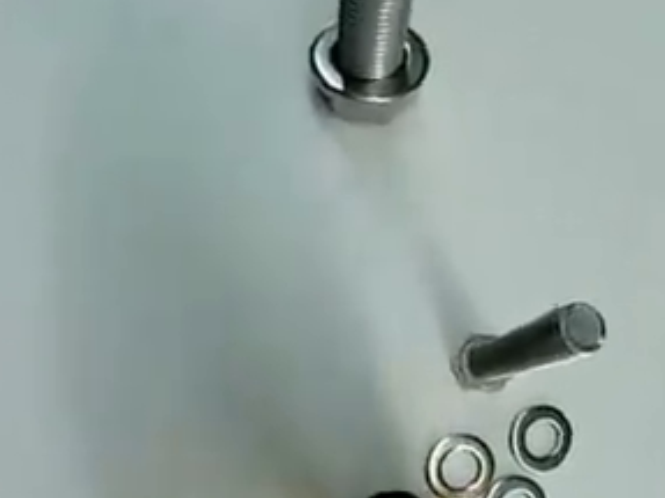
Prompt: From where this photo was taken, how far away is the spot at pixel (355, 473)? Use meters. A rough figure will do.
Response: Maybe 0.12m.

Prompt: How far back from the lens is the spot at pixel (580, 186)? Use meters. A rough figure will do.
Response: I'd estimate 0.15m.

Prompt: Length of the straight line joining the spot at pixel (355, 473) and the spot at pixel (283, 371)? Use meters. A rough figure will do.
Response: Approximately 0.03m.

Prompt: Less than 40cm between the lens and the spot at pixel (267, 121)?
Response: yes

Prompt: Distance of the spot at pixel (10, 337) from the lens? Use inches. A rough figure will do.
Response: Approximately 5in.

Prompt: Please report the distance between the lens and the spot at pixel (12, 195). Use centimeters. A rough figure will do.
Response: Around 15cm.

